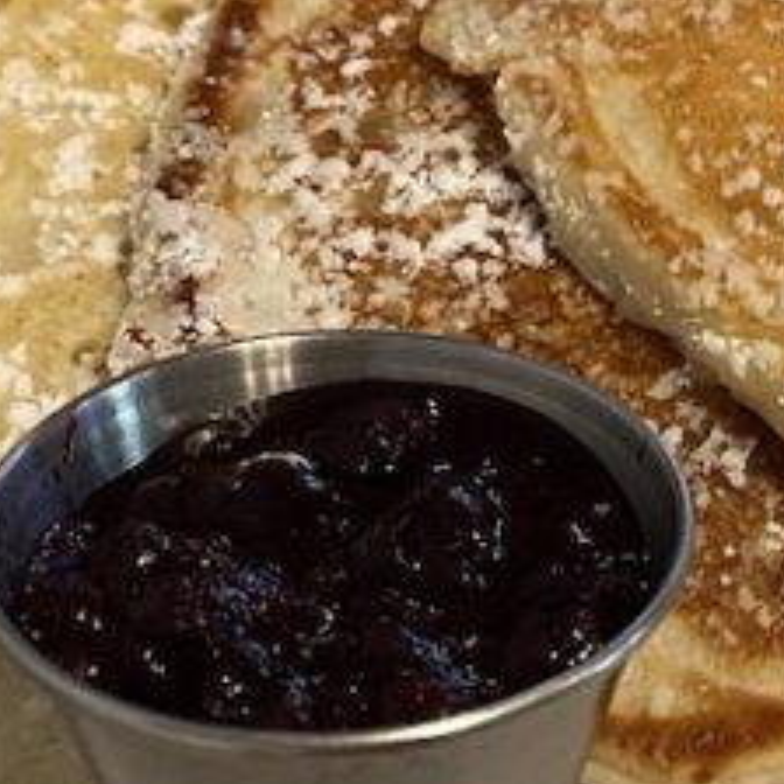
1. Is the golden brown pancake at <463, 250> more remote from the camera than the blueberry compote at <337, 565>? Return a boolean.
true
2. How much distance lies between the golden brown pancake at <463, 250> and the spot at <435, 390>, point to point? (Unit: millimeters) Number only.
44
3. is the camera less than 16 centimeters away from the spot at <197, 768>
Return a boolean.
false
